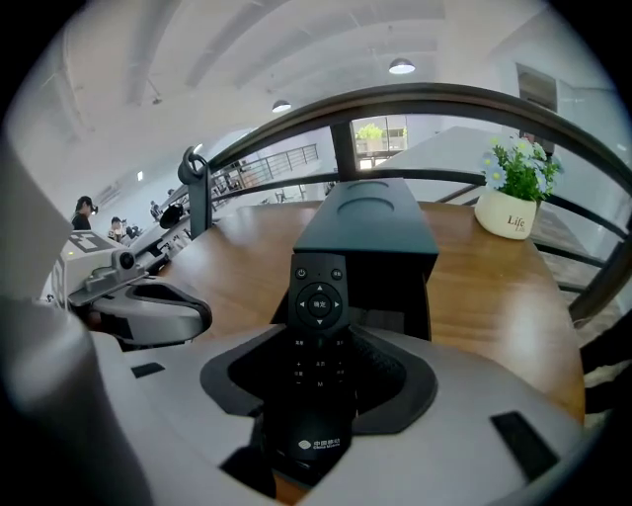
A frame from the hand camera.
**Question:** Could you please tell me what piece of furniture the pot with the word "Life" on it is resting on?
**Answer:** The pot is on the wooden table.

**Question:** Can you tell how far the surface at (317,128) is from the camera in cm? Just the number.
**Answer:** 37.9

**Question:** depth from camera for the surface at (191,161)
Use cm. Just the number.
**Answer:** 53.1

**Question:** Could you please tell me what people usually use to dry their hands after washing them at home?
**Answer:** A towel

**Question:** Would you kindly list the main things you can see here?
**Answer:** Remote control, dark box, potted flowers, wooden table, railing, gripper, ceiling lamps

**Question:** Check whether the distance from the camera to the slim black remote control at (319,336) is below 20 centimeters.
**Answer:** Yes.

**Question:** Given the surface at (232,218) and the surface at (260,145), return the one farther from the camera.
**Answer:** surface at (232,218)

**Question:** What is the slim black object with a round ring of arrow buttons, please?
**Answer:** A remote control

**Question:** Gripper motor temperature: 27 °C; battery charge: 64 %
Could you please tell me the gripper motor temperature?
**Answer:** 27 °C

